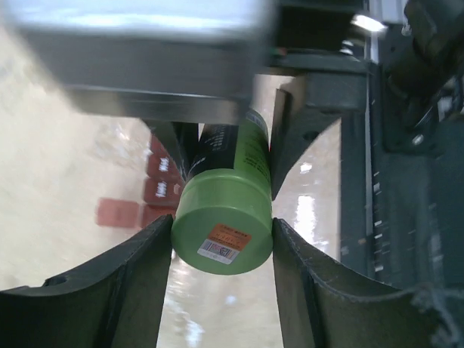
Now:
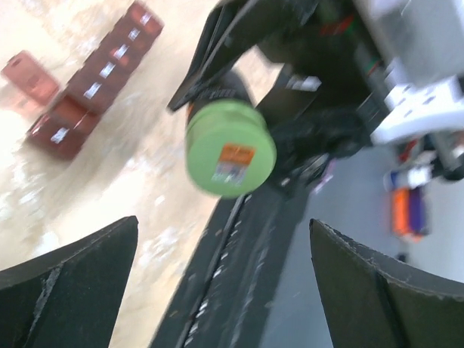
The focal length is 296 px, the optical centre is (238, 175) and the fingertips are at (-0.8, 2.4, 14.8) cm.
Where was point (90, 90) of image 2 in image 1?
[160, 190]
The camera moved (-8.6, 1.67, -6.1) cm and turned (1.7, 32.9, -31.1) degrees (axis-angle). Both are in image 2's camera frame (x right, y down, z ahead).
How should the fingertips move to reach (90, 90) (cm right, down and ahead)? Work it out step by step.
Same point in image 1: (160, 190)
Lens distortion: small
With the camera's turn undone = (160, 190) rotated by (-1.7, -32.9, 31.1) degrees = (-72, 87)
Shift in x = -72 - 90 = -162 px
Pixels from centre = -72 - 238 = -310 px
Depth = (focal length * move right - pixels from centre * move ahead) / shift = (296 * (-8.6) - (-310) * (-6.1)) / (-162) = (-2545.6 - 1891) / (-162) = -4436.6 / (-162) = 27.4 cm
Right of the camera ~ -13.9 cm
Down from the camera ~ -7.9 cm
Offset = (right, down, depth) - fingertips = (-13.9, -7.9, 27.4) - (-0.8, 2.4, 14.8) = (-13.1, -10.3, 12.6) cm
Between the fingers? no
